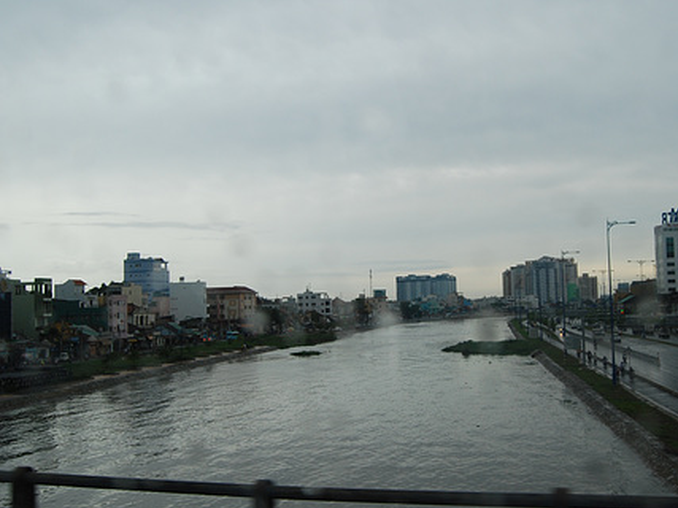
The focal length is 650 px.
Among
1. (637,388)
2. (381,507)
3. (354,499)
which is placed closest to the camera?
(354,499)

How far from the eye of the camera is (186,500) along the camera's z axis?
17.8 m

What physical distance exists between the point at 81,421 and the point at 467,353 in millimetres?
40284

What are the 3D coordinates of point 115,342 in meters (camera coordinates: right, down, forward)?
(-22.16, 8.80, 67.19)

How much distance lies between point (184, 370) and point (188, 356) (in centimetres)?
730

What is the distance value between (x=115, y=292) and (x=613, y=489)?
6422 cm

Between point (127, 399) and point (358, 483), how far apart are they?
26.2 meters

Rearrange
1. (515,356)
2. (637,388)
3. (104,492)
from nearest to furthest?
(104,492), (637,388), (515,356)

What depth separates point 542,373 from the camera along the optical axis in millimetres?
45170

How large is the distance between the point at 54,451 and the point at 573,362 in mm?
33984

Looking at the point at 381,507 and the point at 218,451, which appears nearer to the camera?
the point at 381,507

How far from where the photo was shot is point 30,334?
2254 inches

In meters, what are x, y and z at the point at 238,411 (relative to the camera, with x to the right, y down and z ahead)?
(-4.90, 7.85, 32.93)

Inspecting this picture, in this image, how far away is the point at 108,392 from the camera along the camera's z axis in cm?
4441

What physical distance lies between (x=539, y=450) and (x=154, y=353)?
5216 centimetres

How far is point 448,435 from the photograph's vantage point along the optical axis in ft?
78.8

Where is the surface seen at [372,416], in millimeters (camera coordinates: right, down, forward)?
(1531, 7274, 29097)

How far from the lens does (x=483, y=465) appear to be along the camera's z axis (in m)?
19.1

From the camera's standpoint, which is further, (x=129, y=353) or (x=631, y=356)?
(x=129, y=353)

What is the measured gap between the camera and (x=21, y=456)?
2532 centimetres

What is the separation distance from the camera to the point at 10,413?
1426 inches

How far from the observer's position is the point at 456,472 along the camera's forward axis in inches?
731

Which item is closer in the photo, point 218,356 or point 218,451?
point 218,451
